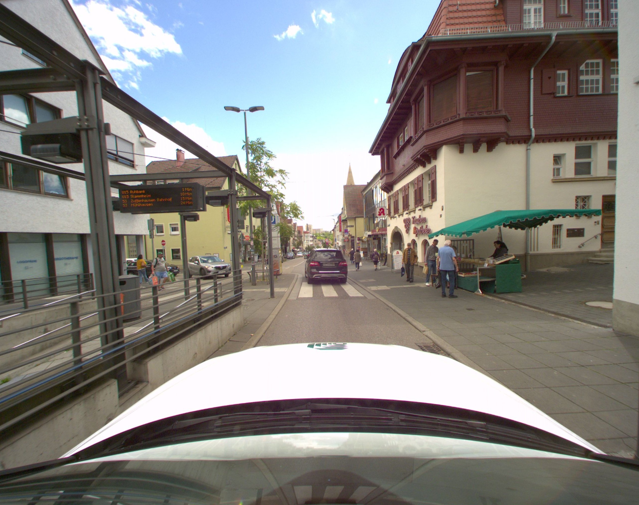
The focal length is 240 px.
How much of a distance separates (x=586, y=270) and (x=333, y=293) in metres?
13.3

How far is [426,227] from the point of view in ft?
37.4

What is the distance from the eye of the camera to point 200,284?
3416 millimetres

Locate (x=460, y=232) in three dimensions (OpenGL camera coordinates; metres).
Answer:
(4.24, 0.60, -7.23)

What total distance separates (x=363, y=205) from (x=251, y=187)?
4227 centimetres

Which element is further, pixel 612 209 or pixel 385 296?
pixel 385 296

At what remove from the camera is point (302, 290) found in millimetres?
9771

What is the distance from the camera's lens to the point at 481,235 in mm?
9800

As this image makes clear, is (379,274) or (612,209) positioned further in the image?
(379,274)

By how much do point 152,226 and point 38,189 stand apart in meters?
4.37

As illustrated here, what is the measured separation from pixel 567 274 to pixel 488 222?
14.7 ft

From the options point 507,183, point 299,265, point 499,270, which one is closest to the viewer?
point 499,270

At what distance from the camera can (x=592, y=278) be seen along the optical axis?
394 inches

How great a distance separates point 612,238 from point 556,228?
24.9ft

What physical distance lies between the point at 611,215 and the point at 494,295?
371cm

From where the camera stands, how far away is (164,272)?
11847 millimetres

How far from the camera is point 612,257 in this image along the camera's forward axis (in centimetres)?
399

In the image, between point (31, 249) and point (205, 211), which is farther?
point (31, 249)

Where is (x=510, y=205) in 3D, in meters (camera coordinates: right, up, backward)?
(7.73, 1.88, -9.68)

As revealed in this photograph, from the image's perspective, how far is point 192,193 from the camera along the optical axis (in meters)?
5.03

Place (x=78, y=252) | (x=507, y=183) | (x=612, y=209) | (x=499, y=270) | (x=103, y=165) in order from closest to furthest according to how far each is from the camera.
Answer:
(x=103, y=165), (x=612, y=209), (x=499, y=270), (x=507, y=183), (x=78, y=252)

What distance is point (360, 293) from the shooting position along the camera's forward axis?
8.96 meters

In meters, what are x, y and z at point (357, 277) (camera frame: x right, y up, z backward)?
(2.23, -1.43, -14.11)
